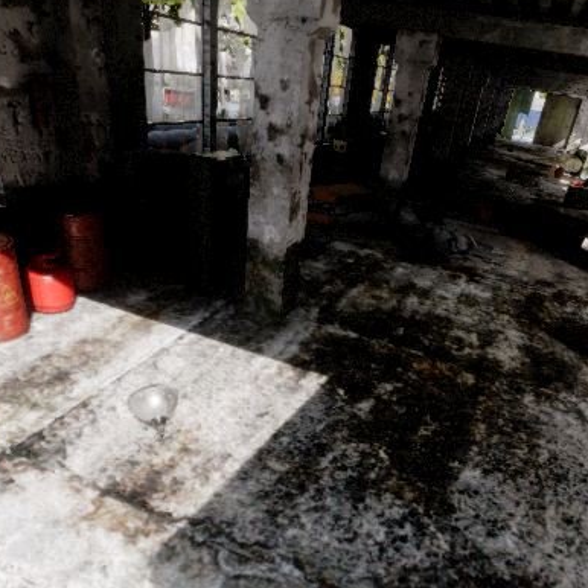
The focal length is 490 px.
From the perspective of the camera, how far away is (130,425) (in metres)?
4.48

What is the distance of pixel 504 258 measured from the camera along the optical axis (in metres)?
10.4

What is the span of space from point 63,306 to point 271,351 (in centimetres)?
258

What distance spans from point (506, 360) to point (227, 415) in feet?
12.5

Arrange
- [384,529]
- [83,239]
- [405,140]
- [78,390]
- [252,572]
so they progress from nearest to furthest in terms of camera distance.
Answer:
[252,572] < [384,529] < [78,390] < [83,239] < [405,140]

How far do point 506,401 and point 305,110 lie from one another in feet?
13.2

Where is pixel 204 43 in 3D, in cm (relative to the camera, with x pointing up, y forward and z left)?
(433, 938, 149)

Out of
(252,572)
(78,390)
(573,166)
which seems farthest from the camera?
(573,166)

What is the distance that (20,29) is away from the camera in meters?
6.26

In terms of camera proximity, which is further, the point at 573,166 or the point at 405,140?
the point at 573,166

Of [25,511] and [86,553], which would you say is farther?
[25,511]

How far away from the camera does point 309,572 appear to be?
10.5 ft

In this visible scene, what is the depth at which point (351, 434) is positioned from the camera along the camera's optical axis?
4.57 metres

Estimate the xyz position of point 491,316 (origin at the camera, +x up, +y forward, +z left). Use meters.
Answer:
(-0.38, 7.48, -3.17)

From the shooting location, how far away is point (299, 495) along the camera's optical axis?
383 centimetres

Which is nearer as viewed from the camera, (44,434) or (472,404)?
(44,434)

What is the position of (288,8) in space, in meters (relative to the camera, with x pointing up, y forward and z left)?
(2.83, 5.30, 0.01)

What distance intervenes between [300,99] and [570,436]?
466 centimetres

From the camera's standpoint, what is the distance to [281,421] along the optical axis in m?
4.69

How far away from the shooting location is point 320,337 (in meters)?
6.32

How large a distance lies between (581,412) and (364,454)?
284 cm

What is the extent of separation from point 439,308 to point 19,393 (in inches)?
222

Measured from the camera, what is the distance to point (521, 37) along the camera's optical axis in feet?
31.1
